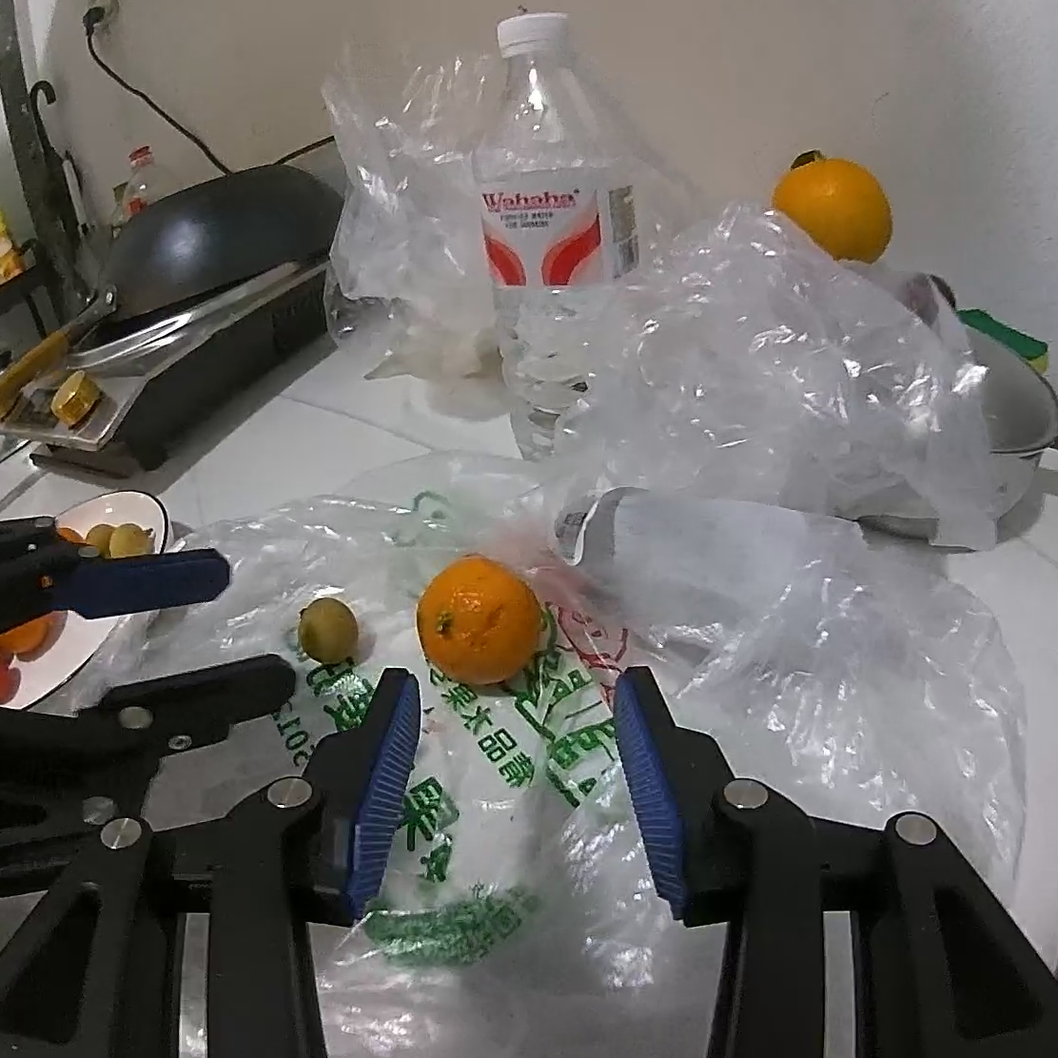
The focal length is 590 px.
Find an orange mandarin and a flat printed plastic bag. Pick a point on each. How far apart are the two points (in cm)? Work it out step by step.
Orange mandarin: at (480, 606), depth: about 19.3 cm
Flat printed plastic bag: at (487, 782), depth: about 18.2 cm
Offset in the image plane: about 5.9 cm
Depth offset = 19.3 - 18.2 = 1.1 cm
Distance = sqrt(offset in the image plane^2 + depth offset^2) = sqrt(5.9^2 + 1.1^2) = 6.0 cm
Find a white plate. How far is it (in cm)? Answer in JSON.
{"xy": [135, 511], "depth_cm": 29.9}
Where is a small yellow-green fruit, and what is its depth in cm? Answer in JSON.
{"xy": [327, 630], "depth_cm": 21.9}
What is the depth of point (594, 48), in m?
0.400
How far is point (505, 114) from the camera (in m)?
0.198
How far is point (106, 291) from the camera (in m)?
0.416
